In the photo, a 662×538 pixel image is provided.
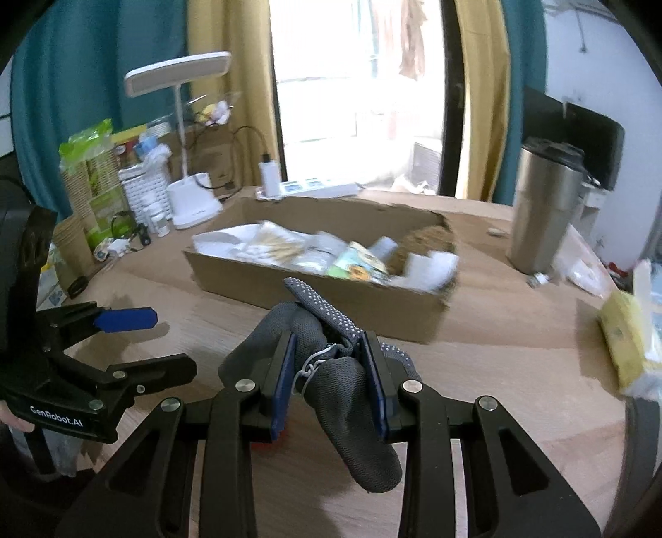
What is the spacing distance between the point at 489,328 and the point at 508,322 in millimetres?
27

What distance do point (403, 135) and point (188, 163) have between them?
239.8cm

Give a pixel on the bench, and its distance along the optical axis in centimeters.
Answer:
[496, 372], 17.1 centimeters

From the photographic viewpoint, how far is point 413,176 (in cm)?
241.5

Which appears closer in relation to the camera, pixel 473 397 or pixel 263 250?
pixel 473 397

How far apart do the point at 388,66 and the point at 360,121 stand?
2.902 ft

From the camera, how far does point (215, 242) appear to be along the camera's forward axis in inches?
10.45

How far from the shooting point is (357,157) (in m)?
2.342

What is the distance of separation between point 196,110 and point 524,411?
0.709 metres

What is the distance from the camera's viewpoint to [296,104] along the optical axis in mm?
1934

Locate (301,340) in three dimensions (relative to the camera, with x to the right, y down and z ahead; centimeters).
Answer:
(-1.2, 3.4, 12.2)

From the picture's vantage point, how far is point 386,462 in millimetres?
83

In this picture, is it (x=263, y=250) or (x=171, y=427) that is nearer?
(x=171, y=427)

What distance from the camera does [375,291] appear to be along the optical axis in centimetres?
17.7

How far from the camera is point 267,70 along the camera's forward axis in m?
0.465

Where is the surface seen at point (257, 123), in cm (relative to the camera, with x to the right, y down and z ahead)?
(-17.3, -36.6, 54.2)

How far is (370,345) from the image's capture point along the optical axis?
0.106 m

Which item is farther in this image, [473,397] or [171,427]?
[473,397]
